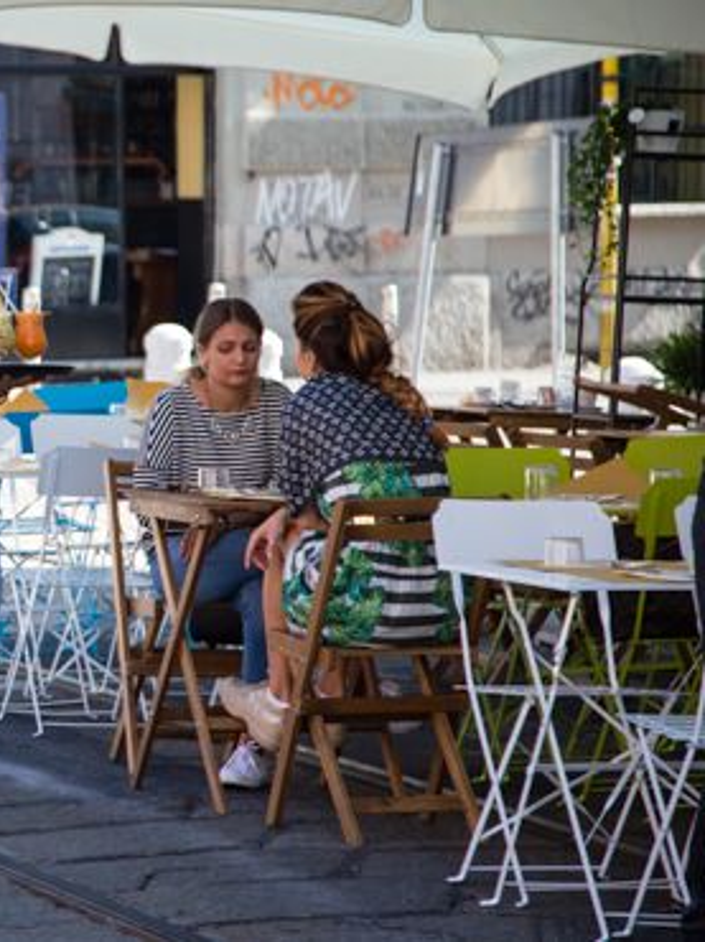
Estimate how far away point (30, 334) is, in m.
17.512
